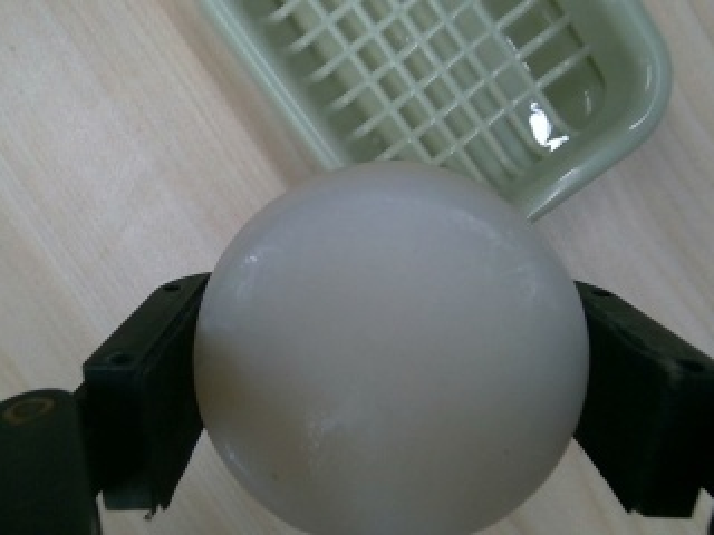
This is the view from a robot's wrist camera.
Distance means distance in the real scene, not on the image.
Prompt: Tell me the distance between point (x=523, y=266) and point (x=201, y=39).
Response: Best guess: 4.9 inches.

Prompt: distance from camera to point (x=201, y=39)?
Response: Its depth is about 5.7 inches.

Prompt: Checking: how far is point (x=523, y=266) from my camera right now?
Response: Estimated at 2.9 inches.

